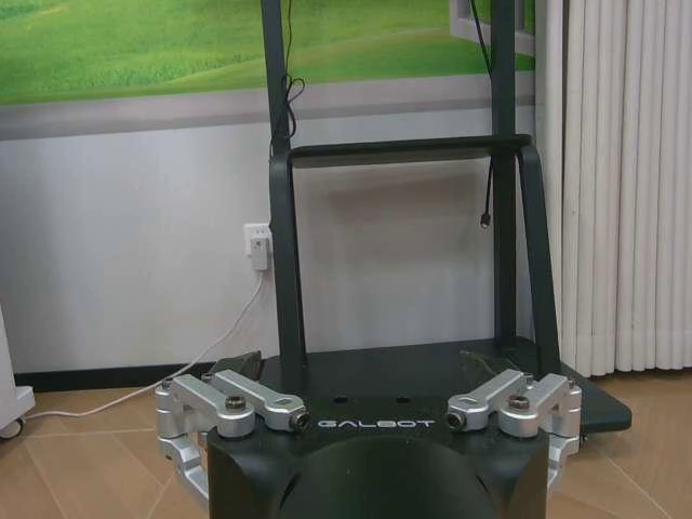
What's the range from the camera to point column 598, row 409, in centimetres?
77.1cm
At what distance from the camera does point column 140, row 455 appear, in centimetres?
86.6cm
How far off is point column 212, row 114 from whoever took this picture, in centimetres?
108.5cm
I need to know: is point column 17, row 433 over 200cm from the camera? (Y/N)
N
